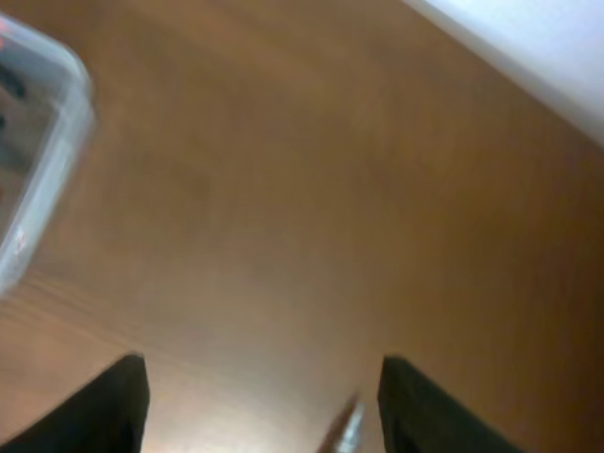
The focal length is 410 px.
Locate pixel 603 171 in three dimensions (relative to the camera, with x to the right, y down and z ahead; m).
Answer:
(0.345, -0.063, 0.503)

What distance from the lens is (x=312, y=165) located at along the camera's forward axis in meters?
0.389

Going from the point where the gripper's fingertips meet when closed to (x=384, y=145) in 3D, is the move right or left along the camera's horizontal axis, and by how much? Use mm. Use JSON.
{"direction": "right", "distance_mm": 90}

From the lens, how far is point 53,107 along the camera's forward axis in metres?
0.315

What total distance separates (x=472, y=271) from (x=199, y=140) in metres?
0.311

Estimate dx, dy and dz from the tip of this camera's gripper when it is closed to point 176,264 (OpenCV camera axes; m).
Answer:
(-0.101, -0.001, 0.257)

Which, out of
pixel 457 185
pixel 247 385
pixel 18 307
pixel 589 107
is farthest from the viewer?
pixel 589 107

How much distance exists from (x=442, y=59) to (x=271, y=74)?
183mm

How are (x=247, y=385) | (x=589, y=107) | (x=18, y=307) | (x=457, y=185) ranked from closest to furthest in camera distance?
(x=18, y=307)
(x=247, y=385)
(x=457, y=185)
(x=589, y=107)

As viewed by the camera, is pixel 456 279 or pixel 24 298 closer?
pixel 24 298

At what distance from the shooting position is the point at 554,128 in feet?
1.571

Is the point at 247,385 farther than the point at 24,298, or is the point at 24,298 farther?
the point at 247,385

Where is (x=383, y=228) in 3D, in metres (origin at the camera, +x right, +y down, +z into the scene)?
(0.079, 0.002, 0.415)

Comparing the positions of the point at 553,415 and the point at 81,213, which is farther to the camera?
the point at 553,415

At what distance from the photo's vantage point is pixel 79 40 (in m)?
0.321

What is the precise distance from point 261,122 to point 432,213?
0.197m

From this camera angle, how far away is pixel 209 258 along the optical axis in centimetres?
36.0

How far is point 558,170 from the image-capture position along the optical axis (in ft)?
1.580

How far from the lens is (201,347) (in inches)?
14.18

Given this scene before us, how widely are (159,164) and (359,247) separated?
0.204 m

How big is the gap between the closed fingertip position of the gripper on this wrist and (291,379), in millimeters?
313

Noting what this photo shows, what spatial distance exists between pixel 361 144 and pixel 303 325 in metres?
0.183

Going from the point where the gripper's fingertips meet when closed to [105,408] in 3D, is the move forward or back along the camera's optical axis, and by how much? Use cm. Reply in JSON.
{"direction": "back", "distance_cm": 2.7}

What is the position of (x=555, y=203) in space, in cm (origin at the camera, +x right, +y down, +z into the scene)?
(28.1, -2.6, 48.1)

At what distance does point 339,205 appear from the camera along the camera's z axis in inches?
15.70

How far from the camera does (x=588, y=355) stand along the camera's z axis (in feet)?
1.644

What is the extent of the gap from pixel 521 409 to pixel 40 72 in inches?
22.91
